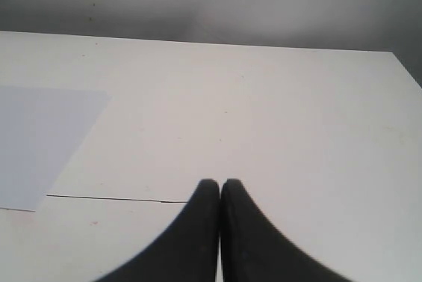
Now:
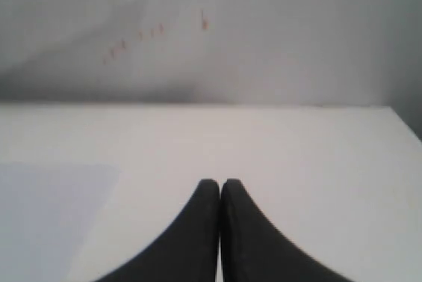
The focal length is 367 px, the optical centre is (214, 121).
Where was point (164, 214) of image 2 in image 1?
[150, 136]
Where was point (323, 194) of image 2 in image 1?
[312, 127]
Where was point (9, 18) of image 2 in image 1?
out of view
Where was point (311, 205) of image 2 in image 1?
[298, 136]
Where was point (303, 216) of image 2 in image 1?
[290, 146]
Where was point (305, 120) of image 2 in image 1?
[300, 53]
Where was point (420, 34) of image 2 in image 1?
out of view
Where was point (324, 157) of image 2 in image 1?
[316, 91]
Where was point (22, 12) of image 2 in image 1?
out of view
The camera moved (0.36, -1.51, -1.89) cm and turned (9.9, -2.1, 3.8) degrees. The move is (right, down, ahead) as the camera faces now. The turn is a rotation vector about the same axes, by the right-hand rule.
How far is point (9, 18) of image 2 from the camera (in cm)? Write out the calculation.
Match in image 1: out of view, so can't triangulate
Estimated depth ≈ 70.8 cm
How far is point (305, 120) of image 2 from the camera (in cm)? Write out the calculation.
Match in image 1: (300, 53)
Lens distortion: small
Without the rotation = (300, 53) rotated by (-9.9, 2.1, -3.8) degrees = (310, 111)
Parallax in y = 111 - 120 = -9 px, too small to triangulate
Estimated depth ≈ 67.6 cm
